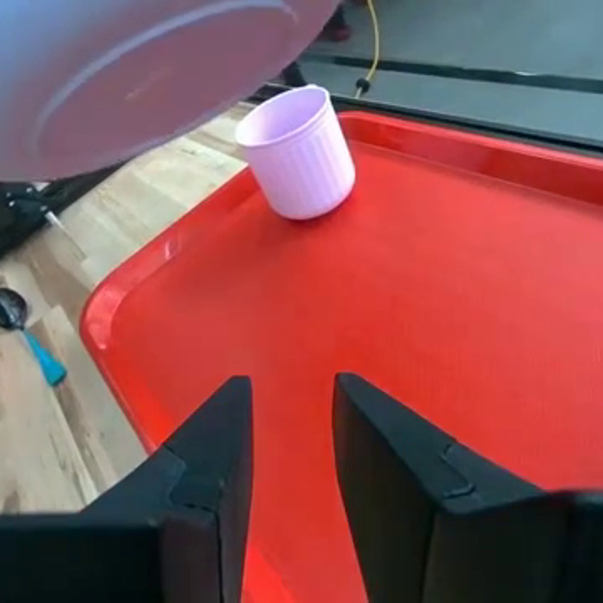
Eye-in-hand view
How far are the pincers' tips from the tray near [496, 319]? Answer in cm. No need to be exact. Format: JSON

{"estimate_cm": 27}

